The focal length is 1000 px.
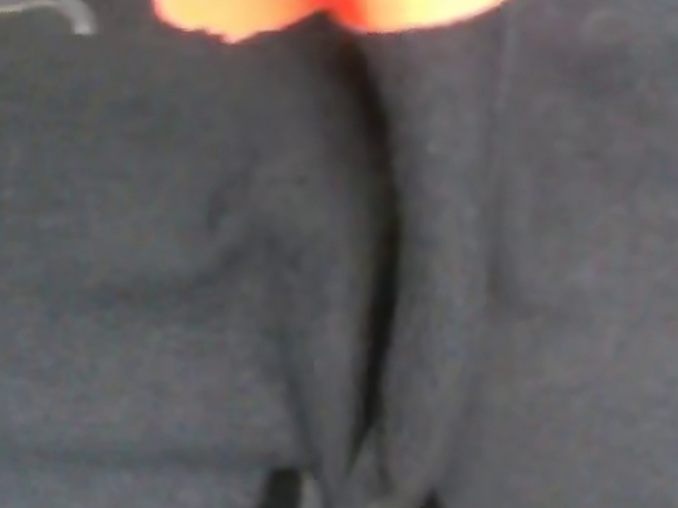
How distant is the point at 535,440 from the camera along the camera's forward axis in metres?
0.135

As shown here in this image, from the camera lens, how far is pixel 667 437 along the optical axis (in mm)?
136

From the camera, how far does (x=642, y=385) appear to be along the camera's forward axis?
13.5 centimetres

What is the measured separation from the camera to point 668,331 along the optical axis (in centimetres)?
13.6
